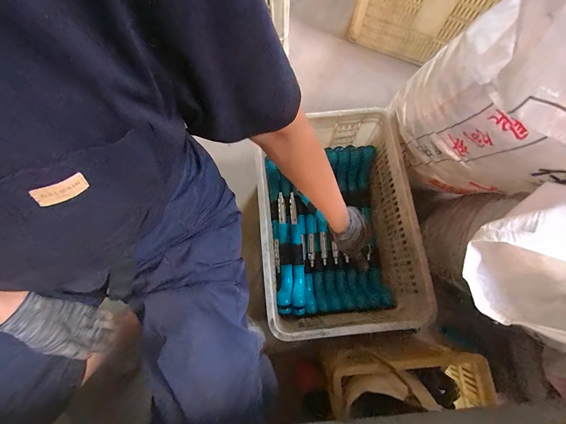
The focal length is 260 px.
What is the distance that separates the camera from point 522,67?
0.223 meters

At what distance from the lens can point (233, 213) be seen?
0.477 m

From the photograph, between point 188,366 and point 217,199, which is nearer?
point 188,366

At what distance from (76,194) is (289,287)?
599mm

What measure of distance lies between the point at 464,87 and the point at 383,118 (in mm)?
349

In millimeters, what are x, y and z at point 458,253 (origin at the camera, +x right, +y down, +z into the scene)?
(425, 101, 632)

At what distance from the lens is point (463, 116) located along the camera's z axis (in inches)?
14.54

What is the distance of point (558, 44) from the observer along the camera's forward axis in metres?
0.200

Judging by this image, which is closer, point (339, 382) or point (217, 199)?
point (217, 199)

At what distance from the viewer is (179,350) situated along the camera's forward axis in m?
0.356

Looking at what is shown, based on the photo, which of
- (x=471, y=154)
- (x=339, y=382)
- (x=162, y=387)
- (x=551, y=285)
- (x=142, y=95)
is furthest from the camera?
(x=339, y=382)

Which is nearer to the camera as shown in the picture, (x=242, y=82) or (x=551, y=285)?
(x=242, y=82)

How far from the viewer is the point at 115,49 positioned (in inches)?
5.84

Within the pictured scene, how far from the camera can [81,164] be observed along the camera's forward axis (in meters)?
0.179

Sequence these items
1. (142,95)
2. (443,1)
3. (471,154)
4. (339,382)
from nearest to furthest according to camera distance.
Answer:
(142,95) → (471,154) → (339,382) → (443,1)

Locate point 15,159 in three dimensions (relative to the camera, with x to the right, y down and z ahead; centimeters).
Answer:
(-15.8, -3.1, 15.4)

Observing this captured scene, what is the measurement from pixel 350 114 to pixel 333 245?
369 millimetres

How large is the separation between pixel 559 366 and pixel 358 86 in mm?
1075

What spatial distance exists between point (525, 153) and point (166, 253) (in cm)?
50.9

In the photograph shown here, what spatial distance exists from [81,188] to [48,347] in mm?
374

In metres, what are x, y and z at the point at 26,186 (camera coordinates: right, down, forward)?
(-0.163, -0.016, 0.166)

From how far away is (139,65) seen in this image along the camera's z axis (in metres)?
0.163

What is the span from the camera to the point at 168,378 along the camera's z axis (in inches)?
13.68
